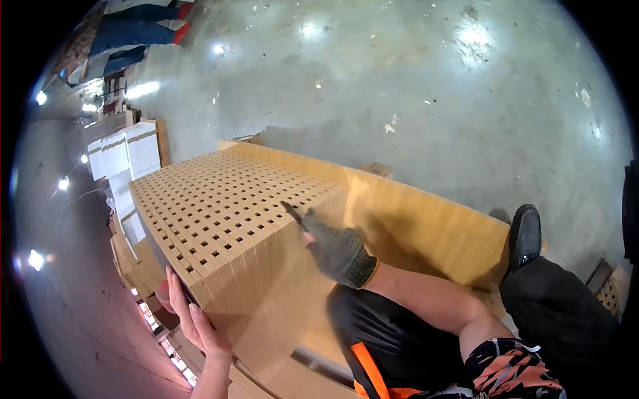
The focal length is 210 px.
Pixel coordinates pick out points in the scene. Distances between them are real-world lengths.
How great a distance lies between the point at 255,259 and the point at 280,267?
8.1 centimetres

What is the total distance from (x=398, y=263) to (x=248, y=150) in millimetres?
592

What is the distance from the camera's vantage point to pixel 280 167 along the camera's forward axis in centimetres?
55.5

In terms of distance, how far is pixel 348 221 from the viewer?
0.545 metres

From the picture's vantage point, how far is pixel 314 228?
312 mm

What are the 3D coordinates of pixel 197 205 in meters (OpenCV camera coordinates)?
(-0.249, -0.013, 0.334)

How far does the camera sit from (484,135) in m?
0.394

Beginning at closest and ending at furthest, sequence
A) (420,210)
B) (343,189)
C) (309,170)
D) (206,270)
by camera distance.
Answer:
(206,270), (420,210), (343,189), (309,170)

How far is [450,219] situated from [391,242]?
16.8cm

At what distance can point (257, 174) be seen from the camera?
19.13 inches

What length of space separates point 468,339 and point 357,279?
20.0 centimetres

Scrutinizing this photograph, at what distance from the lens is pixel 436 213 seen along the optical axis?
0.409 meters

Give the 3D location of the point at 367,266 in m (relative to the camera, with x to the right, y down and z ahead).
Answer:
(0.063, 0.084, 0.309)

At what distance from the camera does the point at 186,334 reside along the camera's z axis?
0.198 metres

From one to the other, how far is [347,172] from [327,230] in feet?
0.722

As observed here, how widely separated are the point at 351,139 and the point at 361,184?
18.4 cm

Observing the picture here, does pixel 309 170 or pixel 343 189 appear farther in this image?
pixel 309 170

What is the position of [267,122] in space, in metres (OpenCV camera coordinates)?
(-0.237, -0.356, 0.732)

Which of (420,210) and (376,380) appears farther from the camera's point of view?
(420,210)

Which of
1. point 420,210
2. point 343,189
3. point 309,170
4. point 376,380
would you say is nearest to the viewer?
point 376,380

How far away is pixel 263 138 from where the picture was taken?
76.1 centimetres

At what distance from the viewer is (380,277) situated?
0.983ft
